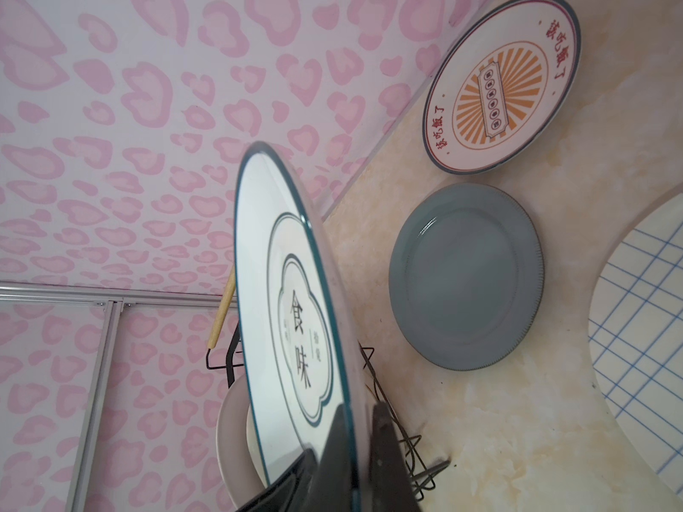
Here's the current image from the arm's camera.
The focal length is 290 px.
1. I need the actual distance from the surface at (652,251) to the surface at (504,446), not the on-screen one. Answer in centimetres. Roughly is fine. Write numbers in words.
twenty-three centimetres
2. Of the two, the surface at (652,251) and the surface at (262,106), which is closest to the camera?
the surface at (652,251)
3. Is the surface at (278,105) or is the surface at (578,172) the farther one from the camera?
the surface at (278,105)
